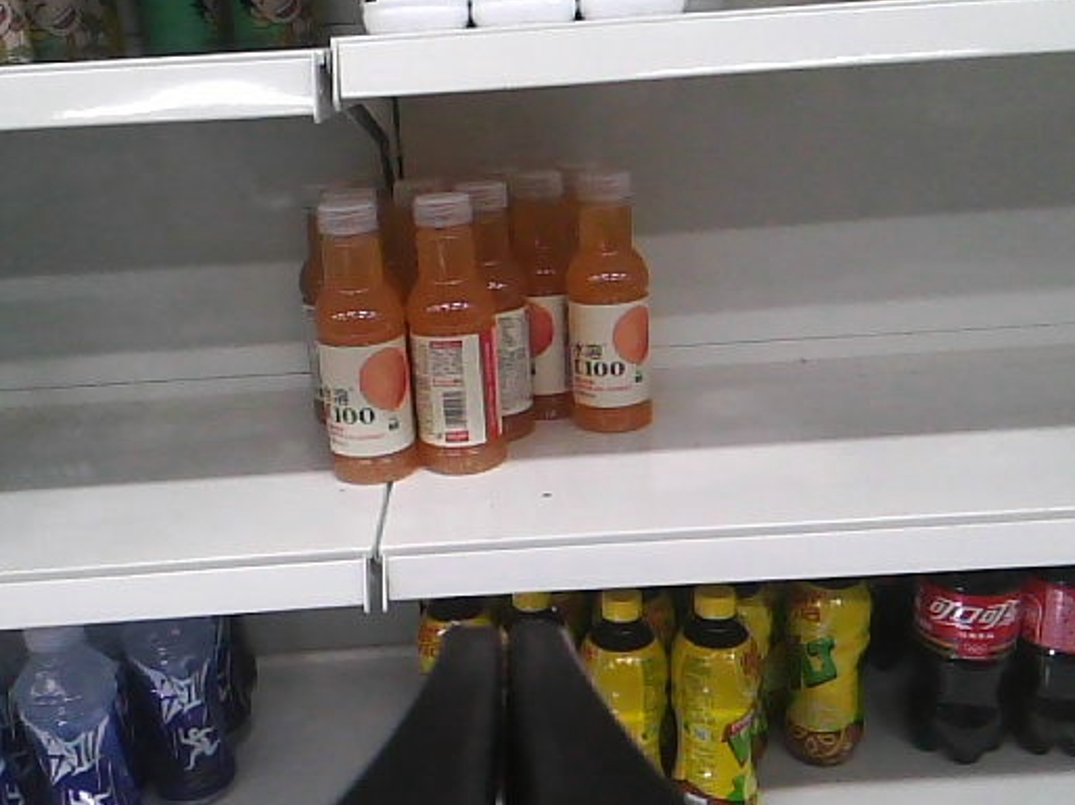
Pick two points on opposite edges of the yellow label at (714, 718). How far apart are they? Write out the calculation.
Physical span ≈ 5.5 cm
Edge pixels: (678, 718), (754, 720)
Span in the image = √((754 - 678)² + (720 - 718)²) = 76 px
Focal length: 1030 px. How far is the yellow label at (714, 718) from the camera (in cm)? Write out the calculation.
Depth = focal length · physical span / span in the image = 1030 · 5.5 / 76 = 74.5 cm
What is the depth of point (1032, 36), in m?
0.532
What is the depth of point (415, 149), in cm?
89.9
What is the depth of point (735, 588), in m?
0.783
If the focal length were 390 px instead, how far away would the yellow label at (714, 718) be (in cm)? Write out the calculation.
Depth = focal length · physical span / span in the image = 390 · 5.5 / 76 = 28.2 cm
